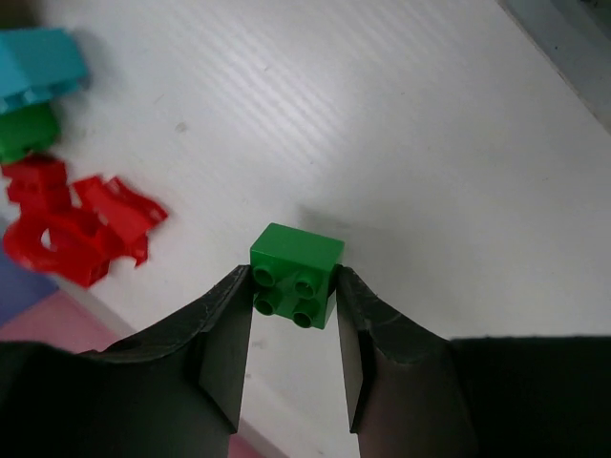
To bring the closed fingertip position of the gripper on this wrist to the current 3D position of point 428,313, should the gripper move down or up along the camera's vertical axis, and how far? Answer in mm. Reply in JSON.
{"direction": "down", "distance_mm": 21}

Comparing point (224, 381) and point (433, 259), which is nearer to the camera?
point (224, 381)

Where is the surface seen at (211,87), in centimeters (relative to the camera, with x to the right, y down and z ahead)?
(-4.0, -6.1, 15.5)

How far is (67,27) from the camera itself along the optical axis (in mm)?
159

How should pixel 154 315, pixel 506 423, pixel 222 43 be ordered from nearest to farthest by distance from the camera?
1. pixel 506 423
2. pixel 222 43
3. pixel 154 315

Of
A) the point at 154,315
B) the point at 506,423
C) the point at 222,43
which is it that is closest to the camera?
the point at 506,423

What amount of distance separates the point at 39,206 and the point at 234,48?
128mm

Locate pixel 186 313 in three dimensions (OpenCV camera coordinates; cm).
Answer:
(-3.1, 2.0, 9.6)

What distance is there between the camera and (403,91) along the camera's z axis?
0.14m

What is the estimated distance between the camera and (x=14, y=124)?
0.16 meters

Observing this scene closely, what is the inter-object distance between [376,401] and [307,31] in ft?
0.42

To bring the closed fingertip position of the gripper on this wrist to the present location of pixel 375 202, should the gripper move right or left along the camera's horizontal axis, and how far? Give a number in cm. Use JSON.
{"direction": "right", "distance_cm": 3.4}

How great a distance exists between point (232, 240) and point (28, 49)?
0.11m

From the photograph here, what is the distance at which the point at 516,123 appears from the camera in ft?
0.44

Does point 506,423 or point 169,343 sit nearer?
point 506,423

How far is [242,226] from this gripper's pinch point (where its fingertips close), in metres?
0.04

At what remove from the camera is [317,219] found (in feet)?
0.55

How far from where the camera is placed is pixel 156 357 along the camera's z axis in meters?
0.06

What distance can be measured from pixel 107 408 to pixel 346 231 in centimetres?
12.7

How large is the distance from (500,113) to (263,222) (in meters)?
0.11

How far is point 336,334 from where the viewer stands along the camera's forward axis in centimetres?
19.1

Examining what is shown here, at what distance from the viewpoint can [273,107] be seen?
0.498ft

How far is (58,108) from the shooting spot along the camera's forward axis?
176mm

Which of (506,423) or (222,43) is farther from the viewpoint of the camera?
(222,43)

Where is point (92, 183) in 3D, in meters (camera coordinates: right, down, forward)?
(-0.105, -0.025, 0.180)

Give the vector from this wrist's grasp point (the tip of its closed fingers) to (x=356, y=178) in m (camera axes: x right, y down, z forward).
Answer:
(0.026, -0.039, 0.006)

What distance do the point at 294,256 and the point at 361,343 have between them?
0.06m
